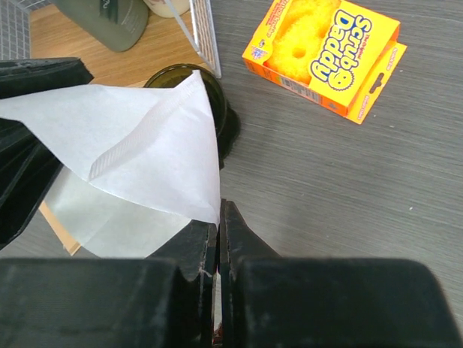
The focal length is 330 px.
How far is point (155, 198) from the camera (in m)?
0.110
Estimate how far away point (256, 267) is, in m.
0.034
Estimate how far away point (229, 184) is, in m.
0.404
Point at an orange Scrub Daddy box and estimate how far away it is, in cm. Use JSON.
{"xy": [323, 48], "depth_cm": 34.7}
